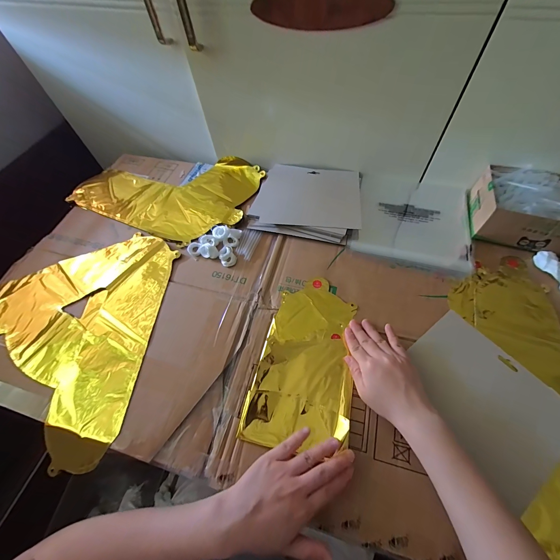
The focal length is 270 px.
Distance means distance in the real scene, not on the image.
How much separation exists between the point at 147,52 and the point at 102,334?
3.579ft

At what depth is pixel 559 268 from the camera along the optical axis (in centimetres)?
42.7

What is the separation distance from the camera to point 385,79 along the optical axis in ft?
2.01

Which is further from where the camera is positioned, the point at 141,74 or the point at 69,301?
the point at 141,74

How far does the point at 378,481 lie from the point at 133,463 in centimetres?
79.5

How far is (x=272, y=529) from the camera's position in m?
0.27

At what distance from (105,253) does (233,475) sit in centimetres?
44.1

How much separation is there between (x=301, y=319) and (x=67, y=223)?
55.5 cm

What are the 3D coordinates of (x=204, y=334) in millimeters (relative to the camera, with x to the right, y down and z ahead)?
(-118, 86, 419)

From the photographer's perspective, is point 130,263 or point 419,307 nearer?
point 419,307

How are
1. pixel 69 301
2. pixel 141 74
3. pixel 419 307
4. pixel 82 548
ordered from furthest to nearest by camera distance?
pixel 141 74
pixel 69 301
pixel 419 307
pixel 82 548

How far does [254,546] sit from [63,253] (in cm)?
58.6

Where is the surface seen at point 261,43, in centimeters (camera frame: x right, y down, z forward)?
(-3.5, -44.7, 50.2)

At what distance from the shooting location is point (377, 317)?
1.367 feet

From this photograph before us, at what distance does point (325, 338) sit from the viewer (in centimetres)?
40.6

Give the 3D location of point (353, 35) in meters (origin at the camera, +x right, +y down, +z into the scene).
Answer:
(0.153, -0.507, 0.554)

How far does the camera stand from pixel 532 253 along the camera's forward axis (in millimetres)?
463

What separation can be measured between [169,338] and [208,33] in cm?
50.8

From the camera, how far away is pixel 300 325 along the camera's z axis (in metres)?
0.42

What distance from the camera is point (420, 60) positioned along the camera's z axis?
58.1 centimetres

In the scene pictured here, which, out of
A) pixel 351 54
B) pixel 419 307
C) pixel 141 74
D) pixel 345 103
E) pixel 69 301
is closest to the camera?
pixel 419 307

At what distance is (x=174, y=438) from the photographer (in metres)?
0.36

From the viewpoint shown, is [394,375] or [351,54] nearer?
[394,375]
